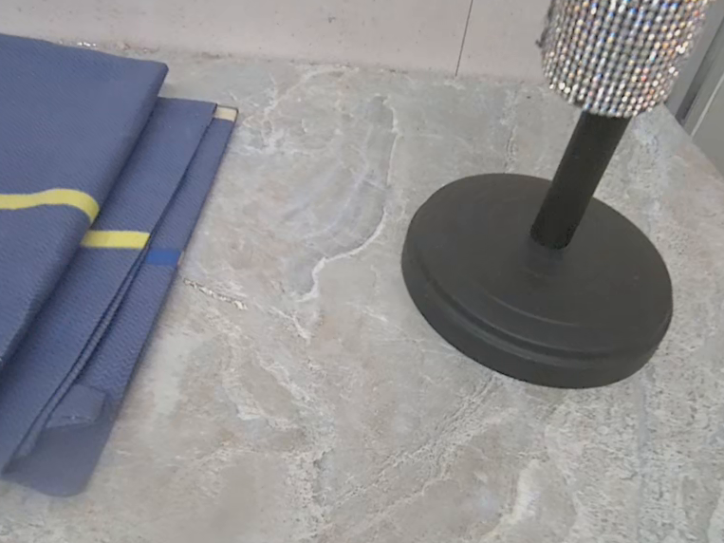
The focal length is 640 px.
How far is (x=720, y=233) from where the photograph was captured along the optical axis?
1.111 ft

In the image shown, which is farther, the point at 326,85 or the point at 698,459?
the point at 326,85

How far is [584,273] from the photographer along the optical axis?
0.269 metres

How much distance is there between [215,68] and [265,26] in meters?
0.045

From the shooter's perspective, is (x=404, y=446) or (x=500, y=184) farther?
(x=500, y=184)

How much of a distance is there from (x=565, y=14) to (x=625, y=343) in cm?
11.4

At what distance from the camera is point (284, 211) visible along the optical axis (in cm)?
29.9

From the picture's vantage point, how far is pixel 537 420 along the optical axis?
226 mm

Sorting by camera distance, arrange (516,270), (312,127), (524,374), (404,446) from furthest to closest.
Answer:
(312,127) > (516,270) > (524,374) > (404,446)

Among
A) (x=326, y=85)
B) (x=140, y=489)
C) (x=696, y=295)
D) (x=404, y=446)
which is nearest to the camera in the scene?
(x=140, y=489)

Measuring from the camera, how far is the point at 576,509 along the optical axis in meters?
0.200

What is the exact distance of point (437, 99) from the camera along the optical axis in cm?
39.2

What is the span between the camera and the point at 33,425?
0.626 feet

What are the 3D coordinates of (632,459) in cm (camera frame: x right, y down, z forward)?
(9.6, 6.3, 21.7)

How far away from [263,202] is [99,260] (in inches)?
3.06

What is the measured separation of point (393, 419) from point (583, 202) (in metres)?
0.113

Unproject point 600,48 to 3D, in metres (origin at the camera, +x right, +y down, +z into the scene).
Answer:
(0.071, -0.060, 0.198)

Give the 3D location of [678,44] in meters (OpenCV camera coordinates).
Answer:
(0.094, -0.061, 0.197)

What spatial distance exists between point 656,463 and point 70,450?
0.643 feet

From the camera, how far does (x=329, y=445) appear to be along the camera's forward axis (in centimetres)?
20.8

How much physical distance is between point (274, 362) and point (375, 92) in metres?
0.206

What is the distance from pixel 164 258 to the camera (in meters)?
0.263
